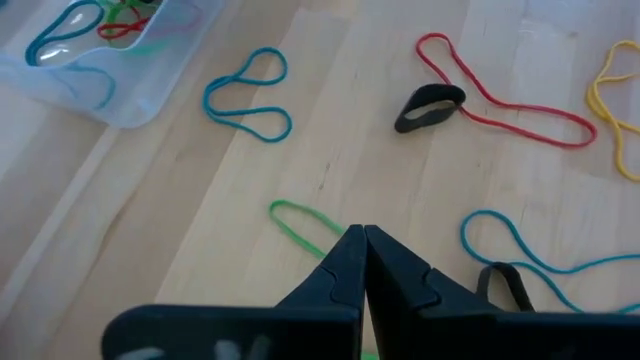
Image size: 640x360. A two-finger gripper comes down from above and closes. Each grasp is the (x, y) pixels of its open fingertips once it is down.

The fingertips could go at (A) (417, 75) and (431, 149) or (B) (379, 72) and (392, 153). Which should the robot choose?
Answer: A

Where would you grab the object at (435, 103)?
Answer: [[413, 83], [437, 135]]

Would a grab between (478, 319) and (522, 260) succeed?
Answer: Yes

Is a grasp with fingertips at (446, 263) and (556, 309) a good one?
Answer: Yes

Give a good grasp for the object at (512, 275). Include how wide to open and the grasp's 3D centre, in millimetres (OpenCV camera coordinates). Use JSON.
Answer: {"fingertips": [[494, 315], [507, 251]], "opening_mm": 41, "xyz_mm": [113, 63, 204]}

